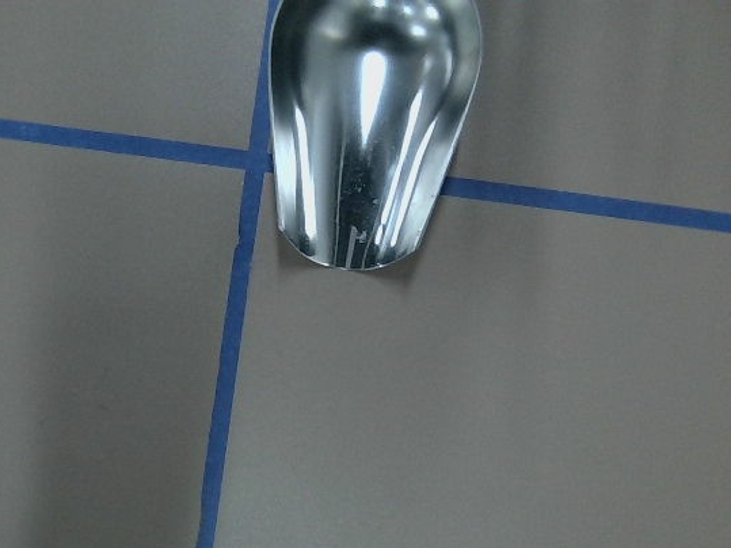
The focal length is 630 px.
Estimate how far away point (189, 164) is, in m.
0.329
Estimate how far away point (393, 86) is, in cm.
29.8
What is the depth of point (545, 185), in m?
0.326
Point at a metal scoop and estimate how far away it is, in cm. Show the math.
Pixel: (373, 77)
Edges: (273, 134), (459, 134)
Apparent span = 459 - 273 = 186 px
Actual span ~ 9.1 cm
Depth = focal length * actual span / apparent span = 630 * 9.1 / 186 = 30.8 cm
